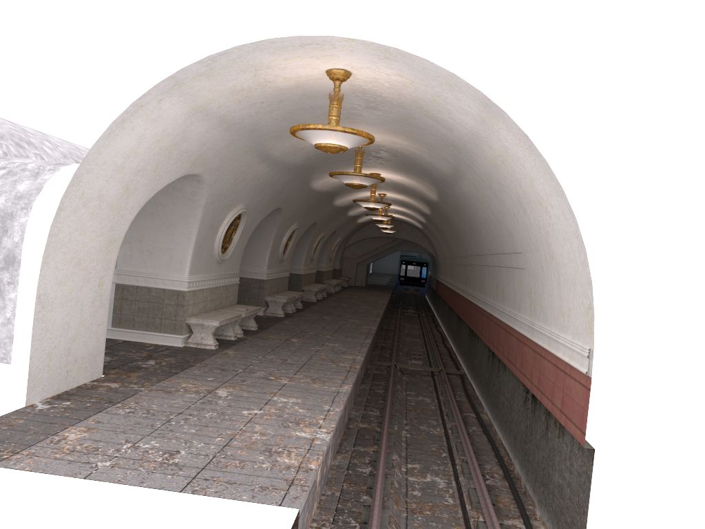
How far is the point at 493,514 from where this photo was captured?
6.74m

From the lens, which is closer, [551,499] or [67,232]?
[67,232]

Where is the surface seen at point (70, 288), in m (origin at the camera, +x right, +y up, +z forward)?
(-3.19, -0.28, 6.91)

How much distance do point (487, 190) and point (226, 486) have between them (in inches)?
245

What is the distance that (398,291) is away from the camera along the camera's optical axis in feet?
142

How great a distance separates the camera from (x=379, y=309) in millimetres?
22137

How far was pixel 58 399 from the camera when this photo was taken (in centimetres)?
668

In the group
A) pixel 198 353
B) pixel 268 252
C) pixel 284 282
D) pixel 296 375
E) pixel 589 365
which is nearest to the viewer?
pixel 589 365

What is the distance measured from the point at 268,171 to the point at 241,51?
5.52 meters

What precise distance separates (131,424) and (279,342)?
6.15 metres

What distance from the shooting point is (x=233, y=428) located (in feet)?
20.6

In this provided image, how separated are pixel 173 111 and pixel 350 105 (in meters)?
2.74

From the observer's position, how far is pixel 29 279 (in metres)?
8.02

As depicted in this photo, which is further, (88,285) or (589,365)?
(88,285)

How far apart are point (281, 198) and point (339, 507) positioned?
8.65 meters

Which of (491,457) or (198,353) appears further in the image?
(198,353)

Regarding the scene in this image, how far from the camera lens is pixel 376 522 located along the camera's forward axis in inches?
246

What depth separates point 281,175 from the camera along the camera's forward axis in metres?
12.5

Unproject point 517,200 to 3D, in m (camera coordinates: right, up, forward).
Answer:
(2.14, 0.83, 7.92)

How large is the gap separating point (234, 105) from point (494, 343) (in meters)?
6.86

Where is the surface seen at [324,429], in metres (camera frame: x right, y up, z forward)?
(-0.30, -1.77, 6.56)

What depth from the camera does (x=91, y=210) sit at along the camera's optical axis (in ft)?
22.6

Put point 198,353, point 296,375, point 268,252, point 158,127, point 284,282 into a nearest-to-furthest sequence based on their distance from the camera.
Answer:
point 158,127, point 296,375, point 198,353, point 268,252, point 284,282
